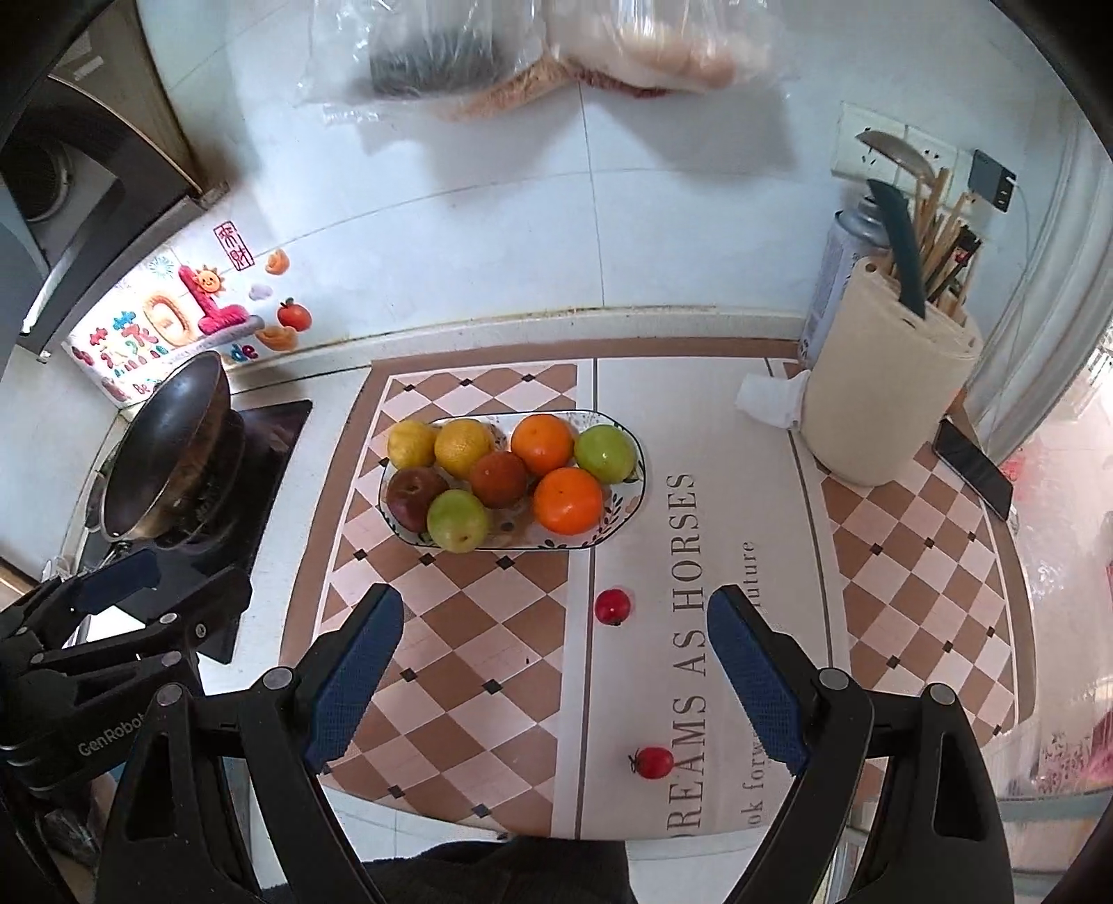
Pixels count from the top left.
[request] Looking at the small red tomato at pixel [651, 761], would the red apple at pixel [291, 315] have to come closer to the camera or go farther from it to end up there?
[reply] closer
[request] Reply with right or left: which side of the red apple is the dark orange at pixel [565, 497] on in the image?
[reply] right
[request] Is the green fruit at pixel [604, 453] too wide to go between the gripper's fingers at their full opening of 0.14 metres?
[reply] no
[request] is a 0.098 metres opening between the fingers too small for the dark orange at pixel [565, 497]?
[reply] no
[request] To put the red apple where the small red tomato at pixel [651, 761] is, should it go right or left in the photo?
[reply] right
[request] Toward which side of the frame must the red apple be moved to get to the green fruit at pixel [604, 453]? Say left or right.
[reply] right
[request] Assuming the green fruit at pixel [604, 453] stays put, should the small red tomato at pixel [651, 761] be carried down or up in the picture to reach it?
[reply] up
